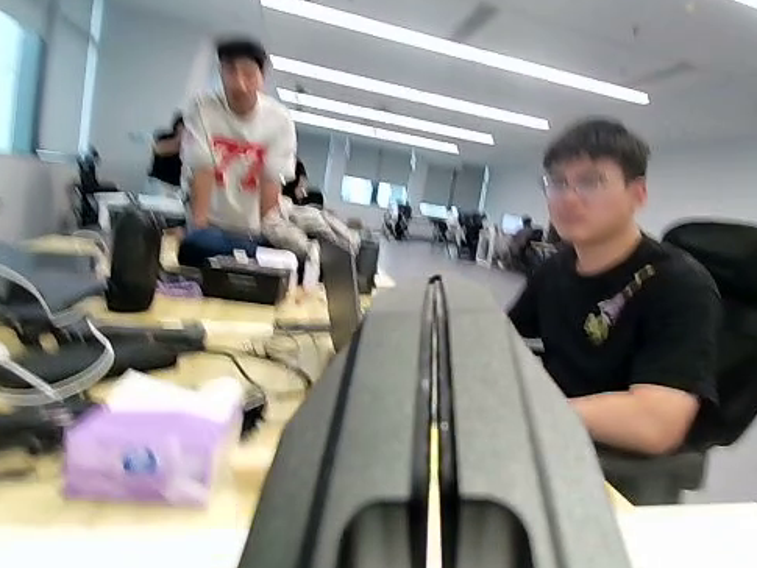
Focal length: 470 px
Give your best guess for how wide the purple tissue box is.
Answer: around 7.4 centimetres
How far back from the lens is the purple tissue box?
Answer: around 40.8 centimetres
